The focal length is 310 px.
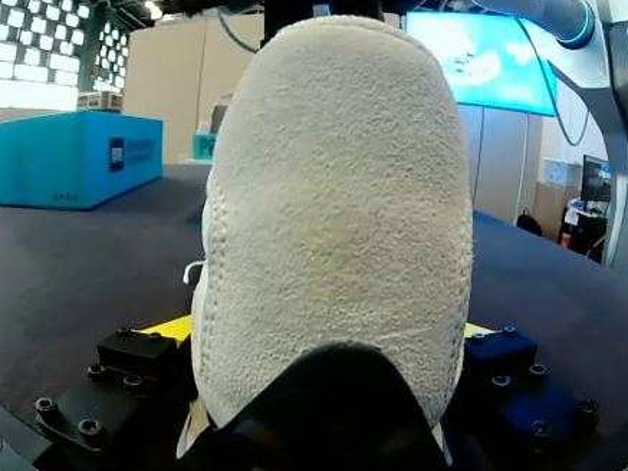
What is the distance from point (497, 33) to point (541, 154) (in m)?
1.541

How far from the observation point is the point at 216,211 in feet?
0.188

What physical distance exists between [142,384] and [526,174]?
10.289 feet

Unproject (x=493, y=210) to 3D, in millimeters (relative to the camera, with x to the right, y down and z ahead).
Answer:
(1604, -186, 2377)

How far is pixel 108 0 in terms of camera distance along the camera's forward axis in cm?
385.0

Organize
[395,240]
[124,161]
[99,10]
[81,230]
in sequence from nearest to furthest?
[395,240] < [81,230] < [124,161] < [99,10]

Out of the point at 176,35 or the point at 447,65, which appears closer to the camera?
the point at 447,65

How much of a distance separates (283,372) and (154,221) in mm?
341

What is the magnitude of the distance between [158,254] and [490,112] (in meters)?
2.672

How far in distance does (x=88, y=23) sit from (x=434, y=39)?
6733mm

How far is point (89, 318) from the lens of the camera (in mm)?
143

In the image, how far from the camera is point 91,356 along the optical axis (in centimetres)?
11.5

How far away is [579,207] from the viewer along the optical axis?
68.72 inches

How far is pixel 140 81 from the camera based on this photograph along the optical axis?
6.951 feet

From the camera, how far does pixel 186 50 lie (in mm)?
2057

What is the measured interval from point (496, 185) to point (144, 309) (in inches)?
109.10

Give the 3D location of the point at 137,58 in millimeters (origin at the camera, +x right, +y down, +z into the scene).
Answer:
(-1610, -1530, 2038)

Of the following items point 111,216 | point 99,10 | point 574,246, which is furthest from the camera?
point 99,10

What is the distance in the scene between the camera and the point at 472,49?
146.7 centimetres

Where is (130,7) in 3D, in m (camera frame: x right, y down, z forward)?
(-4.188, -4.874, 4.376)

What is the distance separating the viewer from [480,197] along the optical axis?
235.5 cm

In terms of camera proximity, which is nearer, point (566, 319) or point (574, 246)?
point (566, 319)

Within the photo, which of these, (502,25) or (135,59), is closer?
(502,25)
